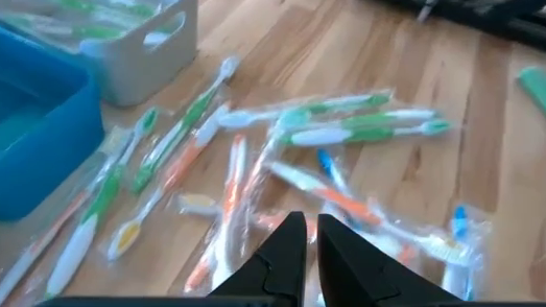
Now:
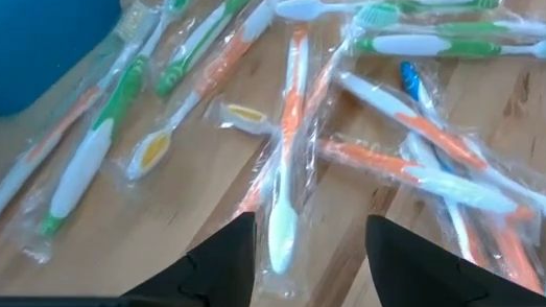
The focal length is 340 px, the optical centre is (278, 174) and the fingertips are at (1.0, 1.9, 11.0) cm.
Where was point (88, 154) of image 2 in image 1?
[77, 243]
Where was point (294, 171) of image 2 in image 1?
[233, 240]
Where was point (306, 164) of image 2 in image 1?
[241, 234]
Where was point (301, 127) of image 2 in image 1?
[238, 207]
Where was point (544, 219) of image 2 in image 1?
[423, 257]
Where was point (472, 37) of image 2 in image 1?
[370, 125]
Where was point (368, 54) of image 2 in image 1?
[291, 147]
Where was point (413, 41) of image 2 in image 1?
[323, 133]
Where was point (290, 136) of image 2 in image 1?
[230, 214]
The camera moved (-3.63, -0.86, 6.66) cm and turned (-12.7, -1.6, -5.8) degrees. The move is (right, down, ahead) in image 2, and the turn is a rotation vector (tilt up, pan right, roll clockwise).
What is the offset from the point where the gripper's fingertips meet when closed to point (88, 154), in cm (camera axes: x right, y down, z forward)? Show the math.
In image 1: (77, 243)
Lens distortion: small
Corrected for the turn = (77, 243) rotated by (12.7, 1.6, 5.8) degrees = (90, 147)
Disparity in y = 147 − 154 = -7 px, too small to triangulate
Depth ≈ 18.8 cm
Right of the camera = (x − centre x) × depth / focal length = (88 − 278) × 18.8 / 340 = -10.5 cm
Down from the camera = (y − centre y) × depth / focal length = (154 − 174) × 18.8 / 340 = -1.1 cm
From the fingertips = (right, down, depth) − fingertips = (-10.5, -1.1, 18.8) − (1.0, 1.9, 11.0) = (-11.5, -3.0, 7.8) cm
Between the fingers? no
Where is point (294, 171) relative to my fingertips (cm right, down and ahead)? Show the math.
In image 1: (233, 240)
Lens distortion: small
Corrected for the turn = (233, 240) rotated by (12.7, 1.6, 5.8) degrees = (241, 160)
Disparity in x = 241 − 294 = -53 px
Pixels from centre = 241 − 278 = -37 px
Depth = (focal length × move right − pixels from centre × move ahead) / disparity = (340 × (-3.63) − (-37) × 6.66) / (-53) = (-1234.2 − (-246.42)) / (-53) = -987.78 / (-53) = 18.6 cm
Right of the camera = (x − centre x) × depth / focal length = (294 − 278) × 18.6 / 340 = 0.9 cm
Down from the camera = (y − centre y) × depth / focal length = (171 − 174) × 18.6 / 340 = -0.2 cm
From the fingertips = (right, down, depth) − fingertips = (0.9, -0.2, 18.6) − (1.0, 1.9, 11.0) = (-0.1, -2.1, 7.6) cm
Between the fingers? no
